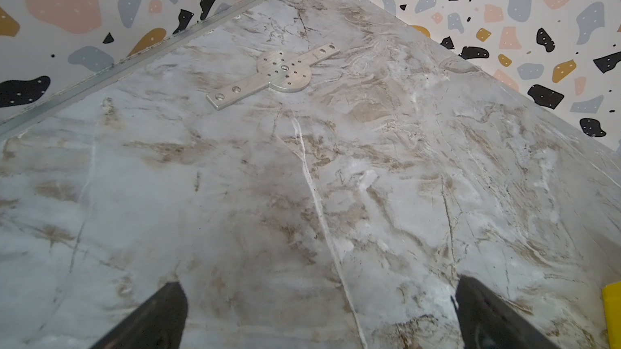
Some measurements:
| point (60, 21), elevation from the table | 1.7 centimetres. |
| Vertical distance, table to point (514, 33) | 6.0 centimetres. |
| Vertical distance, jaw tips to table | 11.7 centimetres. |
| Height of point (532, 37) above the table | 6.9 centimetres. |
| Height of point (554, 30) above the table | 9.0 centimetres. |
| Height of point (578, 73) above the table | 5.7 centimetres. |
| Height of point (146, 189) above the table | 0.0 centimetres. |
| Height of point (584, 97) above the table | 3.2 centimetres. |
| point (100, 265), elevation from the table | 0.0 centimetres. |
